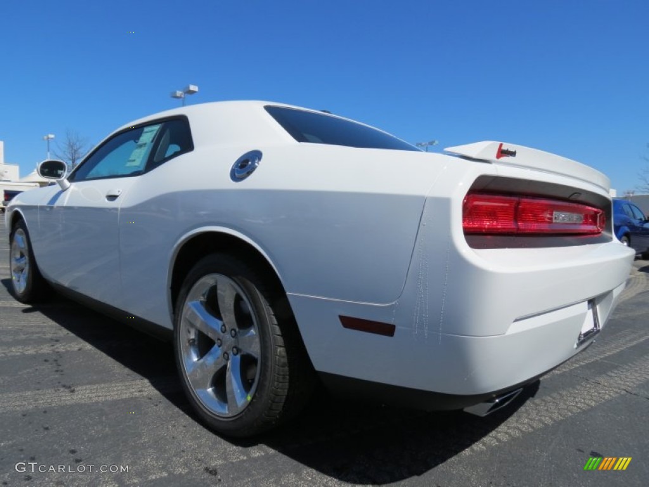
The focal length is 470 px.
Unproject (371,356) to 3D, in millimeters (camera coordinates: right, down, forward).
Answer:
(166, 398, 1656)

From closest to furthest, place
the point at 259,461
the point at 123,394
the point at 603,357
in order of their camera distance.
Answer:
the point at 259,461
the point at 123,394
the point at 603,357

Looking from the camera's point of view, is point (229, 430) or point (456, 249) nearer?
point (456, 249)

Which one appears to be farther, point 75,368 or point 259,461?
point 75,368

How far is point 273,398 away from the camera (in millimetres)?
1879

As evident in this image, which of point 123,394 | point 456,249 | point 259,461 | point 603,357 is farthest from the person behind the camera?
point 603,357

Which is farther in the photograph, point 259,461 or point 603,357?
point 603,357

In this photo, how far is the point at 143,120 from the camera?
312 cm

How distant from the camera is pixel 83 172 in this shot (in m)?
3.66

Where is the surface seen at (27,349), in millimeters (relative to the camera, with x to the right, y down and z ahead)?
(-2046, 731, 3244)

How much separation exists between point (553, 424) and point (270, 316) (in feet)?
5.36

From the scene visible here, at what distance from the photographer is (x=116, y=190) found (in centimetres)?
283

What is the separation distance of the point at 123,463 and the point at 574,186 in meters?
2.24

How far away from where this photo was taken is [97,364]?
2.98 metres

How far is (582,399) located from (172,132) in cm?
289

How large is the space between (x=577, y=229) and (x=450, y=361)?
1.13m

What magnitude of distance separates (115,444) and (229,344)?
0.65 meters

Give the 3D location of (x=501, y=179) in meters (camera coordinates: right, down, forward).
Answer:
(0.63, -0.23, 1.67)

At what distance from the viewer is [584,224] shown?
2312 mm

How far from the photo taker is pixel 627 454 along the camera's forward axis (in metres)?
2.19

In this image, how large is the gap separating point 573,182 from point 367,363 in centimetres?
125

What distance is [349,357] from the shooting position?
5.60ft

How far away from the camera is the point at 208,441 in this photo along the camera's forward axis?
82.6 inches
